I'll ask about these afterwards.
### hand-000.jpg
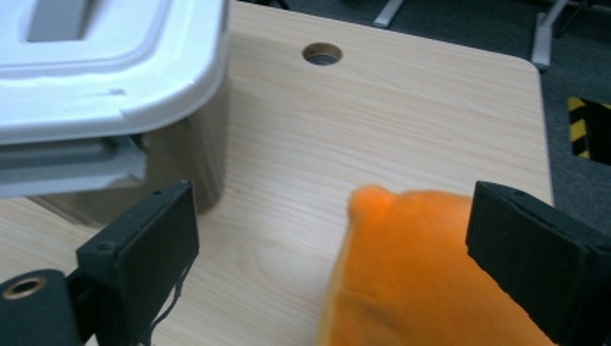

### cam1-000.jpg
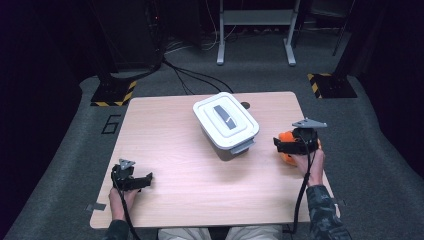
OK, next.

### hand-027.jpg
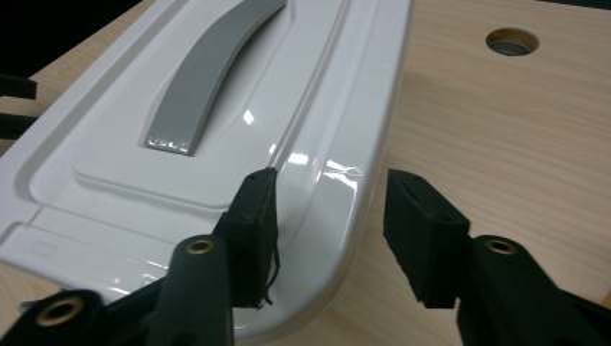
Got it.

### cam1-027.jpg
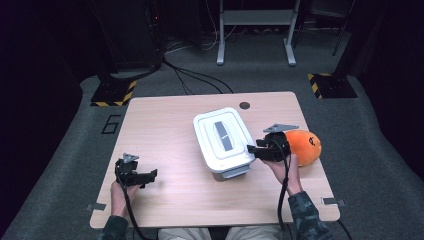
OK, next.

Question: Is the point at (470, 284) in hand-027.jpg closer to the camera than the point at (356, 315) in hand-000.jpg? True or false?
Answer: true

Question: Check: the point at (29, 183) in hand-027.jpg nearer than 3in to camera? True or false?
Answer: false

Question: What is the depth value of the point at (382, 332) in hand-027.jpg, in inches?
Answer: 7.9in

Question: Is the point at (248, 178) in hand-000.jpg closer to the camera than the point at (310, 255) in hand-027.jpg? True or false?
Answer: false

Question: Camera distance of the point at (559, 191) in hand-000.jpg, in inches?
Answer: 39.4in

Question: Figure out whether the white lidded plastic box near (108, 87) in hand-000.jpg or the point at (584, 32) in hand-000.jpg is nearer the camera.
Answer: the white lidded plastic box near (108, 87) in hand-000.jpg

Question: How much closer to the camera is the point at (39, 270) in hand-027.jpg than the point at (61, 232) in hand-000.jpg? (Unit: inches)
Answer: 4.8in

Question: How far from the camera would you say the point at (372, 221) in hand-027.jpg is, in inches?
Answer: 9.6in

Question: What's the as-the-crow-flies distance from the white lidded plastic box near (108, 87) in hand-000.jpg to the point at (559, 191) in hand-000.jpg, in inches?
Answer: 49.4in

